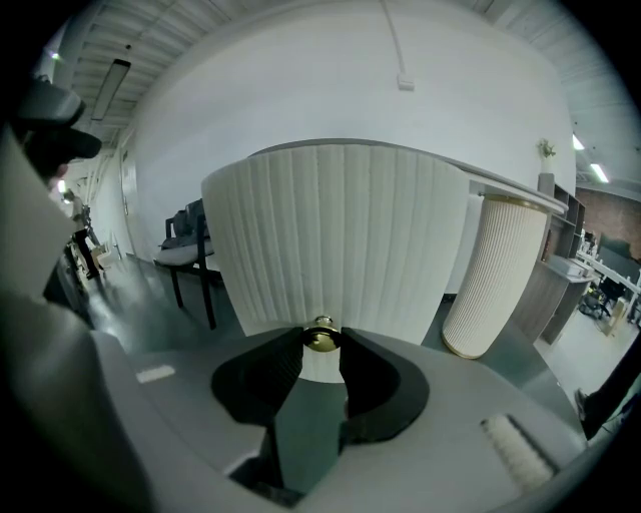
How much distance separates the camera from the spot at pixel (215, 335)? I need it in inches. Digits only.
27.5
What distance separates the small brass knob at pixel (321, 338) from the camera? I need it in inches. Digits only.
3.7
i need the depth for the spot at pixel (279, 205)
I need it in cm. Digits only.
8.7
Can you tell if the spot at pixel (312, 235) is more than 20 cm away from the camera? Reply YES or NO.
NO
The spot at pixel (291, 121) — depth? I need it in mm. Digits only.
655
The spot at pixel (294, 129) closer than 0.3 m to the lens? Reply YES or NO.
NO
